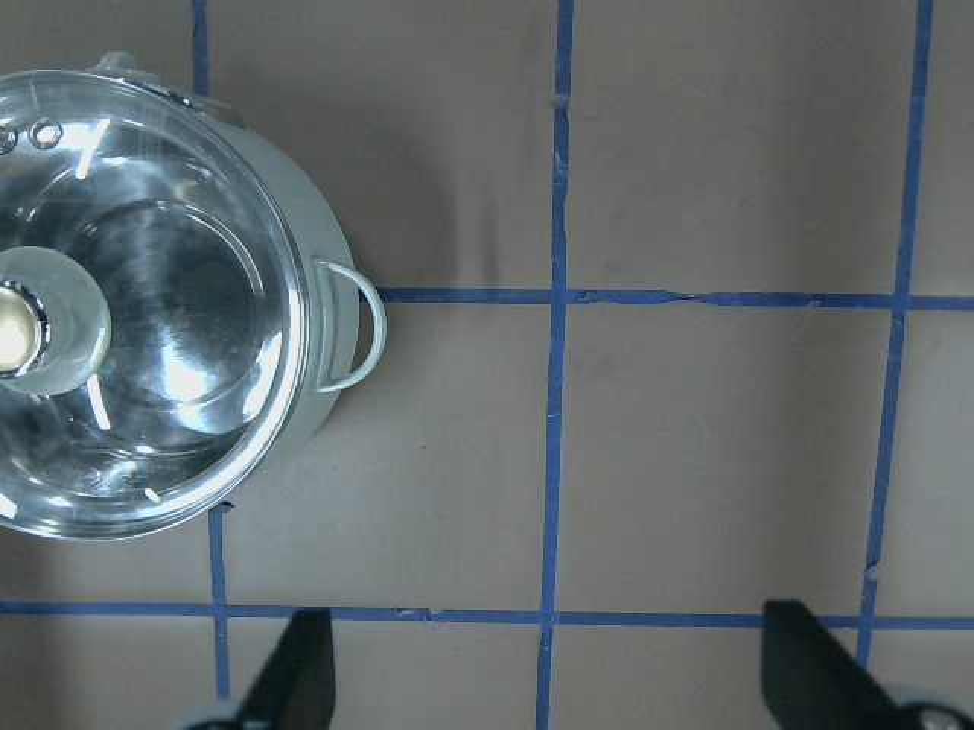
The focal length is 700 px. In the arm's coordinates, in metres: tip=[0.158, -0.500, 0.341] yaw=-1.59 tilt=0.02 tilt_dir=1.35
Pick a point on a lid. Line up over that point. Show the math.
Lid: pixel (119, 181)
Where the gripper would land: (519, 404)
Error right in the image ≈ -0.236 m
Error up in the image ≈ 0.146 m
Image right, in the arm's axes = (cos(yaw), sin(yaw)) = (cos(-1.59), sin(-1.59)) = (-0.019, -1.000)
Image up, in the arm's axes = (-sin(yaw), cos(yaw)) = (1.000, -0.019)
Move = error right * image right + error up * image up = -0.236 * (-0.019, -1.000) + 0.146 * (1.000, -0.019) = (0.150, 0.233) m
Goal = tip + move = (0.158, -0.500) + (0.150, 0.233) = (0.308, -0.267) m
Length of the move = sqrt(0.150^2 + 0.233^2) = 0.277 m
Lined up already (within 0.02 m)? 0.277 >= 0.02, so no
